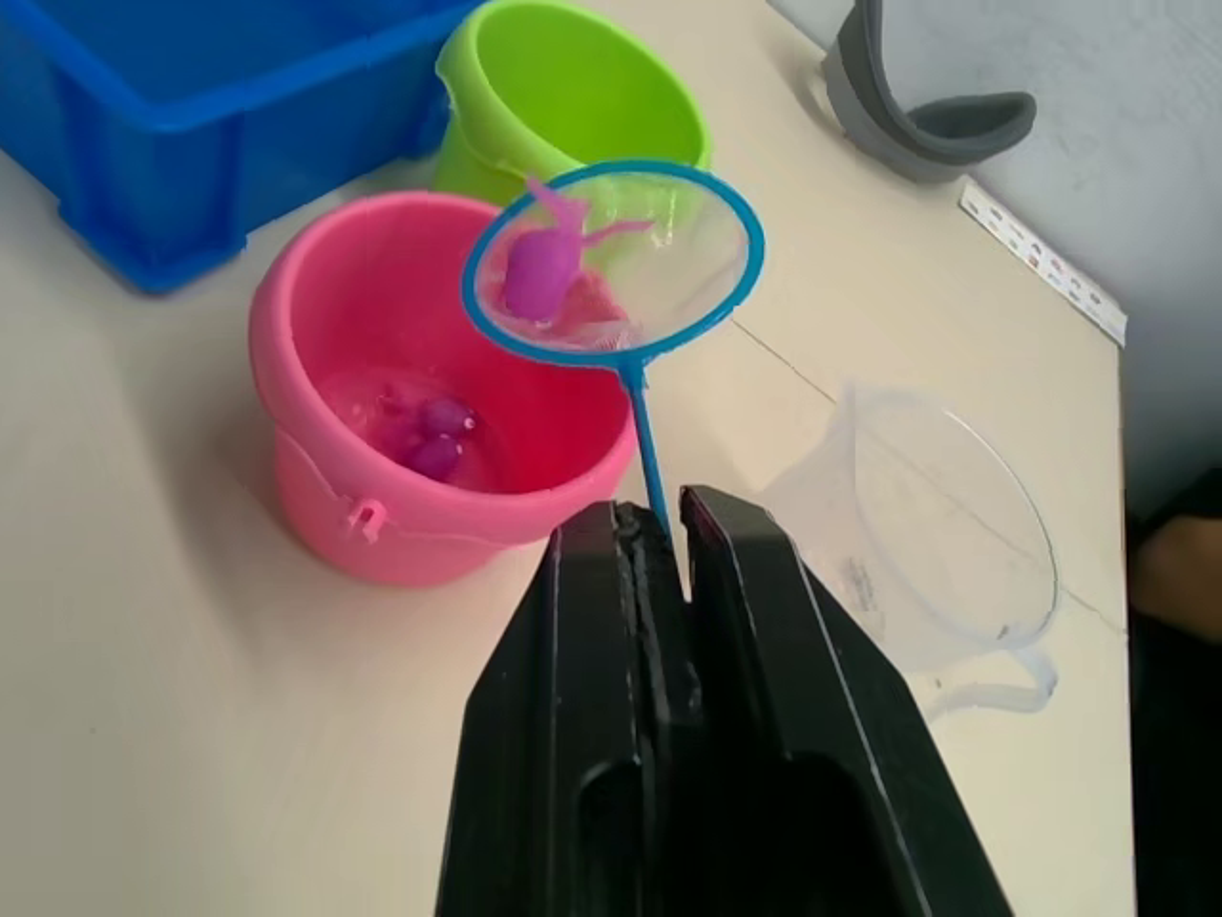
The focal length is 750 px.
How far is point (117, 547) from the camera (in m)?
0.239
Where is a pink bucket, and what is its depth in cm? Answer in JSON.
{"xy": [384, 524], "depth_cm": 20.3}
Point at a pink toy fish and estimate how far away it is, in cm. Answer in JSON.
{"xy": [545, 256], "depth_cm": 20.4}
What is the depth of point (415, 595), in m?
0.262
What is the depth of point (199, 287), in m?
0.290
